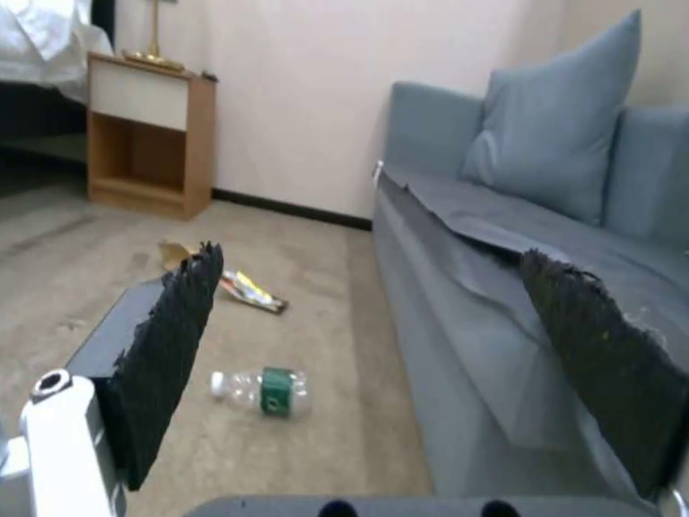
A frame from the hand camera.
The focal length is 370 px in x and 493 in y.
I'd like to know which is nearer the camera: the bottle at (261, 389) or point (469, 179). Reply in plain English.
I'd say the bottle at (261, 389).
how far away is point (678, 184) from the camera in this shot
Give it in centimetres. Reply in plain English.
Somewhere near 97.9 cm.
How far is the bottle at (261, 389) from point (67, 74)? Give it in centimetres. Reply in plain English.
I get 121.9 cm.
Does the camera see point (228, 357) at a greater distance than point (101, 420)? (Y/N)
Y.
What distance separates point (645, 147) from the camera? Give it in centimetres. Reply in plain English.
104.6 cm from the camera.
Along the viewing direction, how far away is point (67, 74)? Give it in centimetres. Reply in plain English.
About 127.5 cm.
